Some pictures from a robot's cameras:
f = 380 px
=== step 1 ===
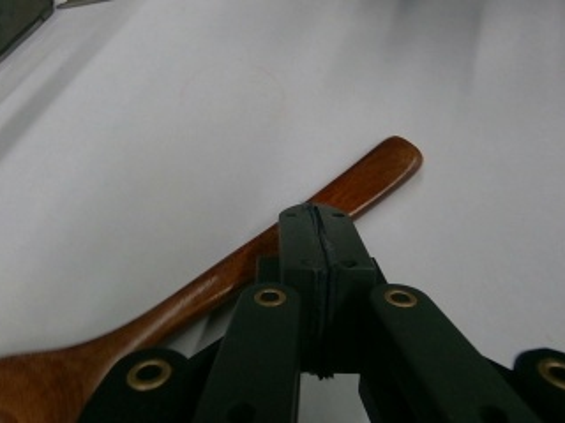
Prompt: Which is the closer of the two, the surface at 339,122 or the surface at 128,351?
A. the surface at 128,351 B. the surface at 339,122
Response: A

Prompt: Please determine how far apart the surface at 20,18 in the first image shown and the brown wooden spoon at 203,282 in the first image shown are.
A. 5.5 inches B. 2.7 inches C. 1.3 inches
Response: A

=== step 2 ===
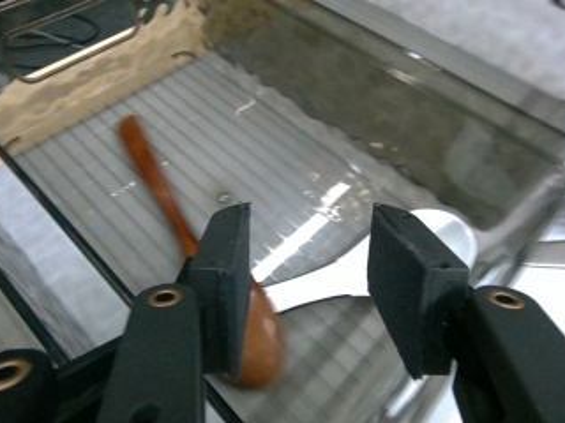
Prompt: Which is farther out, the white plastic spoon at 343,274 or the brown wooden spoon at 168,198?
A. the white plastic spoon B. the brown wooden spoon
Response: B

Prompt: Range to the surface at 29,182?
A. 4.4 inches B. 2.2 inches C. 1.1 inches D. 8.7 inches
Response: D

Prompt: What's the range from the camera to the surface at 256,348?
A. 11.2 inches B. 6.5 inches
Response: B

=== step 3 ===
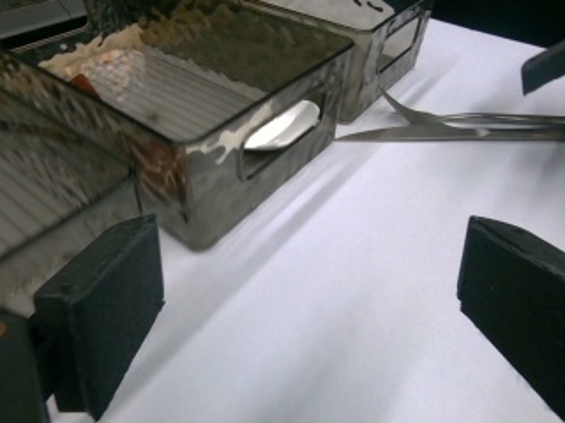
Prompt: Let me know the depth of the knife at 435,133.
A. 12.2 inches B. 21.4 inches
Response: A

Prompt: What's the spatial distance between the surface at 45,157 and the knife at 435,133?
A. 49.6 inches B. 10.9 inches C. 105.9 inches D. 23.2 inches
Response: B

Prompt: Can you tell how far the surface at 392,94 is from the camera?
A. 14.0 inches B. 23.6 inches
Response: A

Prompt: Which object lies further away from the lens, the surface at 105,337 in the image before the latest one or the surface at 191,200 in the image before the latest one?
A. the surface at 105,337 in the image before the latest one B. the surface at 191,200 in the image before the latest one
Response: B

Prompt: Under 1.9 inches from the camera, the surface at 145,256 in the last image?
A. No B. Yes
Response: A

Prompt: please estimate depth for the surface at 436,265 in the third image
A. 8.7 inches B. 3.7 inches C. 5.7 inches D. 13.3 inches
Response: A

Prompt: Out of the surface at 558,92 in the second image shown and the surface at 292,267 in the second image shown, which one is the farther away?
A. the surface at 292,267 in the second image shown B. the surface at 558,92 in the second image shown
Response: B

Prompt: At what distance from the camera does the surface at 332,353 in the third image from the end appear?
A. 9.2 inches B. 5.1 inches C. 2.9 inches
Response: C

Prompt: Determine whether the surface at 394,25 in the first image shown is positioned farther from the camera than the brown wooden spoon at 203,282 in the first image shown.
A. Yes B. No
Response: A

